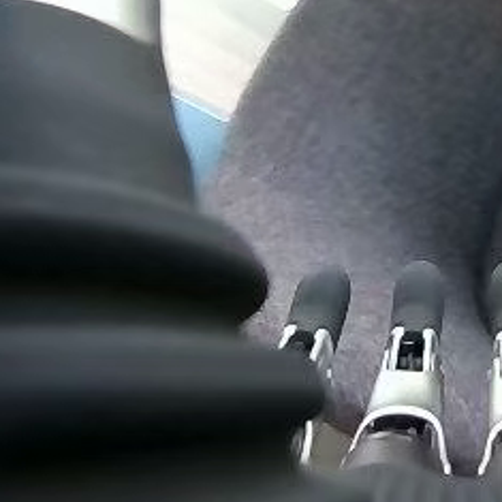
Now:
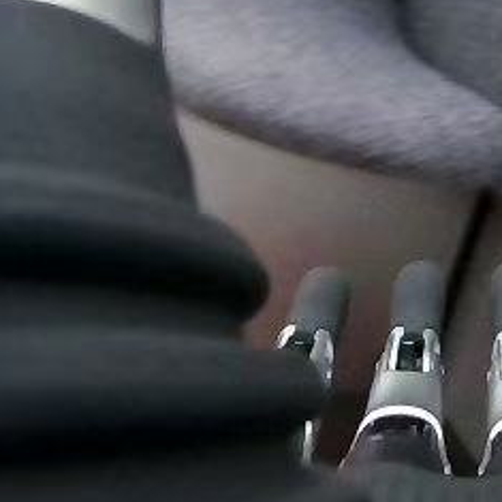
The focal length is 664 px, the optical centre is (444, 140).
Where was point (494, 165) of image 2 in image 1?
out of view
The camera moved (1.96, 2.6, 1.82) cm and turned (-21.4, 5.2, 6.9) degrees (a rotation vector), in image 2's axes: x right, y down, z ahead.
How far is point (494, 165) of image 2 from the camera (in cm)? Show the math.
Match in image 1: out of view, so can't triangulate
Depth ≈ 54.2 cm
